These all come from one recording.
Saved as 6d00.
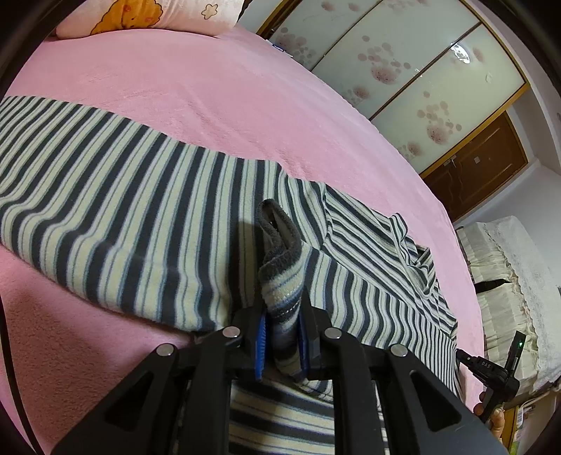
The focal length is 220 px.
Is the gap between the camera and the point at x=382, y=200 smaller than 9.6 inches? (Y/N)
N
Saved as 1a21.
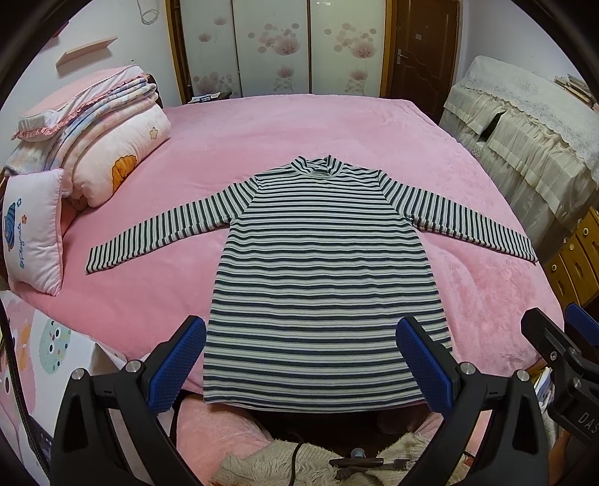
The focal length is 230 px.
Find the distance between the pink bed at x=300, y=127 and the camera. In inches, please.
35.8
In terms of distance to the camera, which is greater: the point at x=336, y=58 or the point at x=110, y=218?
point at x=336, y=58
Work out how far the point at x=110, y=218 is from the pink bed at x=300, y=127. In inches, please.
33.1
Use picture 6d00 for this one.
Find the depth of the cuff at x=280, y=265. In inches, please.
3.5
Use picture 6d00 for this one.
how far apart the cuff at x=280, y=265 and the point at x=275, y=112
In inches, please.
11.4
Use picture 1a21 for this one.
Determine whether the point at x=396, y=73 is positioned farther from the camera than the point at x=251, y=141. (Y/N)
Y
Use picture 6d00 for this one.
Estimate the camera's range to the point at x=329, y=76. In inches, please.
59.5
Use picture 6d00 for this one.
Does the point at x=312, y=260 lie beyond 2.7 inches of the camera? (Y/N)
Y
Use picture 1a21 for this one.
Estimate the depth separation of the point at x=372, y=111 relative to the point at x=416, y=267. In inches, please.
26.2
